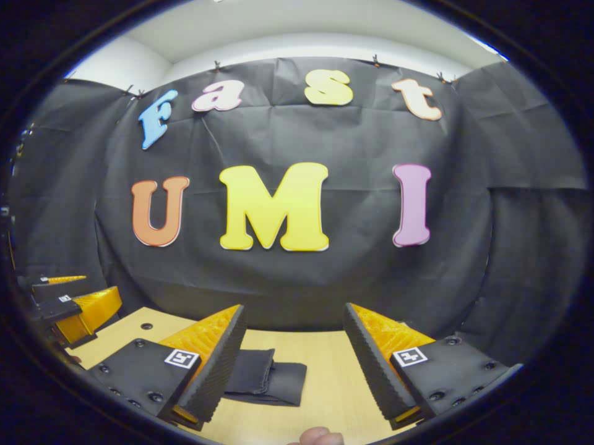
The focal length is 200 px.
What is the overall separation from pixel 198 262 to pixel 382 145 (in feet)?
2.674

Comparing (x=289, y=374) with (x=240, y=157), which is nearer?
(x=289, y=374)

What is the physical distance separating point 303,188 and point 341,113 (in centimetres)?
38.3

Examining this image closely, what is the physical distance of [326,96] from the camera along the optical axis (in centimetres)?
64.5

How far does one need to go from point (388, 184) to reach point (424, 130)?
372mm

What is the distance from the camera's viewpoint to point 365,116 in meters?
0.636

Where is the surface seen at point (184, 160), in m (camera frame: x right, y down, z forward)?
(-0.418, -0.268, 0.622)

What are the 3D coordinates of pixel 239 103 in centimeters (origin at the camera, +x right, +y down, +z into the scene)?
(-22.6, -54.3, 63.4)

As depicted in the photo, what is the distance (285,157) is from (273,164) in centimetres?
4.6

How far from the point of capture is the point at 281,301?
2.043 feet

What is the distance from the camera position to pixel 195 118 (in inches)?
24.49

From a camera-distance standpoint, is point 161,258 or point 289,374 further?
point 161,258

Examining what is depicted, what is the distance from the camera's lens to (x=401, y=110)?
633 millimetres

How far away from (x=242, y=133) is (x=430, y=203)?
28.96 inches

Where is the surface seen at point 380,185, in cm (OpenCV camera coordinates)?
(27.9, -14.0, 60.8)

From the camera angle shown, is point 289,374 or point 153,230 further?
point 153,230

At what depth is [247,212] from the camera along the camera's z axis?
2.043 feet

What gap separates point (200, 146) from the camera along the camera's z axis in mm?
626

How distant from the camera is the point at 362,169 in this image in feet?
2.029

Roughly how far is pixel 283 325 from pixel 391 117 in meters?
1.016

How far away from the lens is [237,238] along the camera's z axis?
2.050ft
